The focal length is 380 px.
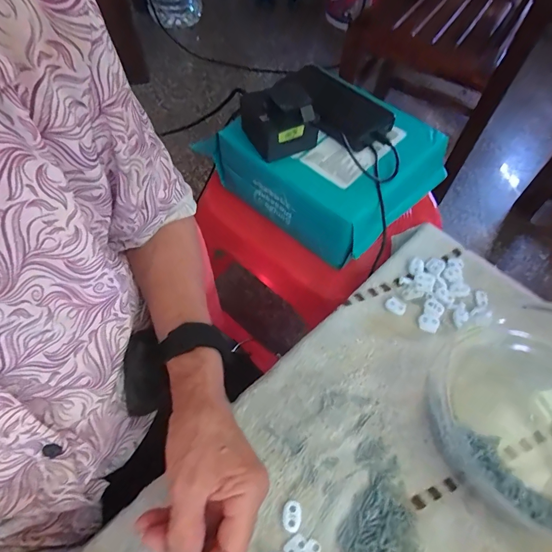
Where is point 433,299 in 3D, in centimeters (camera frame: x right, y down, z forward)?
(17.6, 2.6, 42.4)

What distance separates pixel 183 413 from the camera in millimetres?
283

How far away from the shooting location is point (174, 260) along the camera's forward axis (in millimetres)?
362

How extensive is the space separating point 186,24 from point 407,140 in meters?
1.539

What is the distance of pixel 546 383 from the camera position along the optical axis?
0.382m

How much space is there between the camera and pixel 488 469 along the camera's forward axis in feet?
1.048

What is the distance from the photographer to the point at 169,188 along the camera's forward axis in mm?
361

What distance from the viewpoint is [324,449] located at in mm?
350

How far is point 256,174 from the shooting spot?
483mm

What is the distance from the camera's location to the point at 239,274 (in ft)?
3.469

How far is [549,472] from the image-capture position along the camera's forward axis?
344 mm

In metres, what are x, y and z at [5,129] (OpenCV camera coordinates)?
(-0.138, -0.074, 0.194)

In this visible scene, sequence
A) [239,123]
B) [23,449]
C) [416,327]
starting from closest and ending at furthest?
[23,449], [416,327], [239,123]

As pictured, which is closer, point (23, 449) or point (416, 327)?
point (23, 449)

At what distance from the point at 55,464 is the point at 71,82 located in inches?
11.31

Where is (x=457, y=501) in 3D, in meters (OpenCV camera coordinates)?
(0.158, 0.196, 0.331)

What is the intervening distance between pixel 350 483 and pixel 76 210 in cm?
31.0

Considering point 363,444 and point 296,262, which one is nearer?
point 363,444

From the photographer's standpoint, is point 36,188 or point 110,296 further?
point 110,296

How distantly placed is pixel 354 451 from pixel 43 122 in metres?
0.348

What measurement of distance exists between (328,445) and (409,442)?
0.249ft

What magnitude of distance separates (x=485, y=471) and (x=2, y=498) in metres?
0.394

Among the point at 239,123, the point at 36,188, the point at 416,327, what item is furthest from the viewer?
the point at 239,123
